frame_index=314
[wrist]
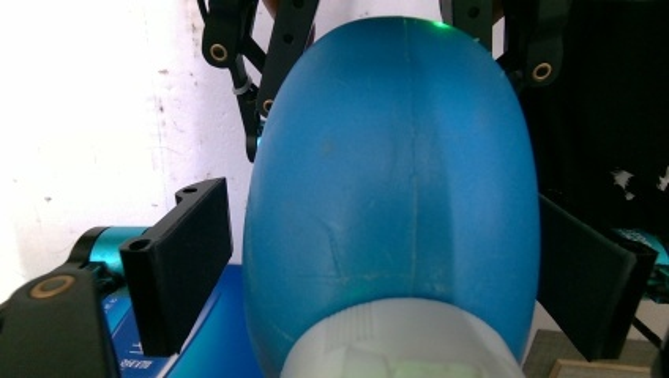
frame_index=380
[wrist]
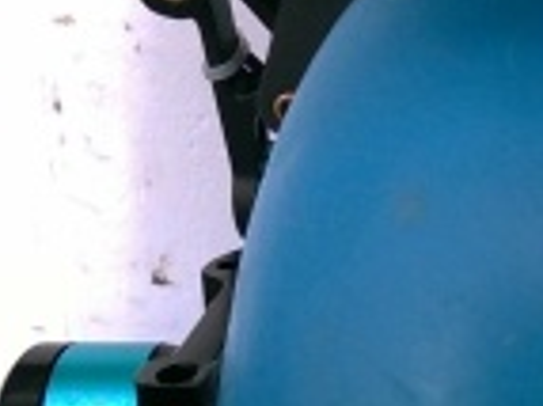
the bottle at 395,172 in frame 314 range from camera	57 millimetres
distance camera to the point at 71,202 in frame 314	324 millimetres
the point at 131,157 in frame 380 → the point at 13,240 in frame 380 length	61 millimetres
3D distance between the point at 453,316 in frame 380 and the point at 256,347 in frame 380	18 millimetres
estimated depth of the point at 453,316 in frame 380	64 millimetres
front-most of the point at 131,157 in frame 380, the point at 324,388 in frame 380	The point at 324,388 in frame 380
